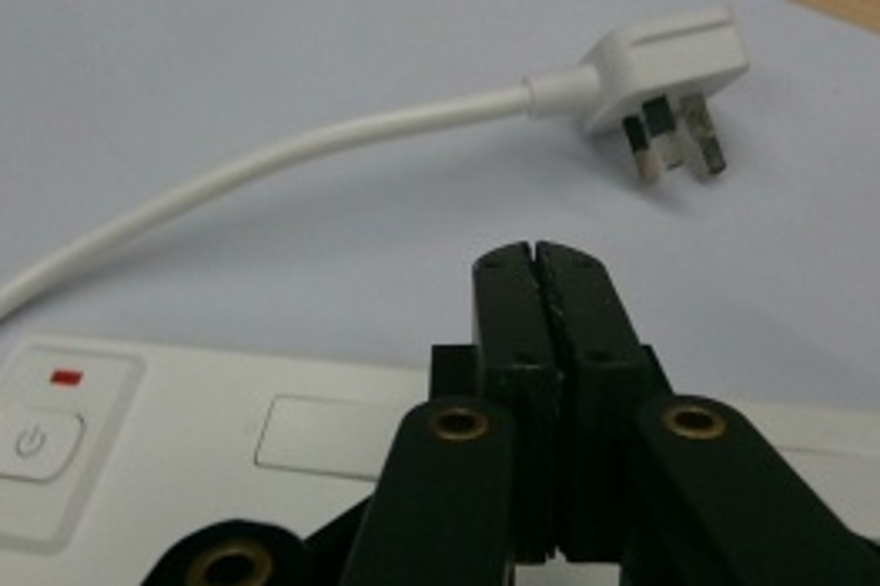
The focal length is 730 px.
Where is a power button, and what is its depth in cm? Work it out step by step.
Pixel: (35, 436)
Edges: (33, 410), (33, 480)
Span in the image = 480 − 410 = 70 px
Physical span ≈ 1.4 cm
Depth = focal length × physical span / span in the image = 730 × 1.4 / 70 = 14.6 cm
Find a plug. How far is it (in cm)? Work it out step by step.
Pixel: (667, 61)
Edges: (628, 28), (658, 176)
Span in the image = √((658 − 628)² + (176 − 28)²) = 151 px
Physical span ≈ 3.7 cm
Depth = focal length × physical span / span in the image = 730 × 3.7 / 151 = 17.9 cm
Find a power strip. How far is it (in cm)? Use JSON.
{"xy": [135, 443], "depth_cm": 13.5}
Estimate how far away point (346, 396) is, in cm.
13.6
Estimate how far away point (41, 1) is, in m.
0.274
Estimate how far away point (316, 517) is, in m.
0.124
